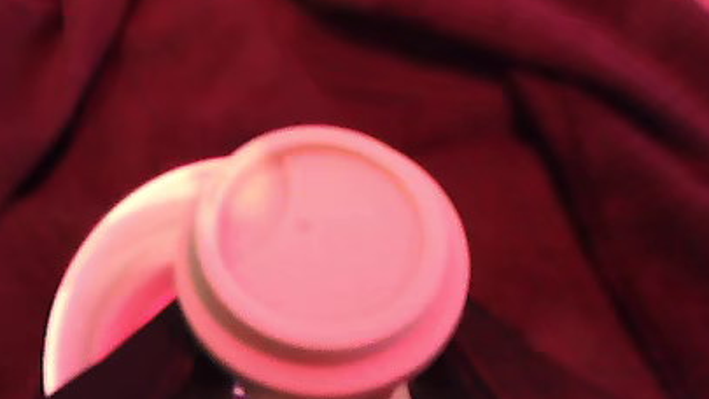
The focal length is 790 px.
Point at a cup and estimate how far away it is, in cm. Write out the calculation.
Position in the image: (322, 258)
Edge pixels: (212, 176), (424, 367)
Size in pixels = √((424 − 212)² + (367 − 176)²) = 285 px
Actual size ≈ 3.5 cm
Depth = focal length × actual size / size in pixels = 790 × 3.5 / 285 = 9.7 cm
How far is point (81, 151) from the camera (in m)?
0.256
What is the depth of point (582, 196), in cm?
25.9
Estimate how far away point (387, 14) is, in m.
0.277
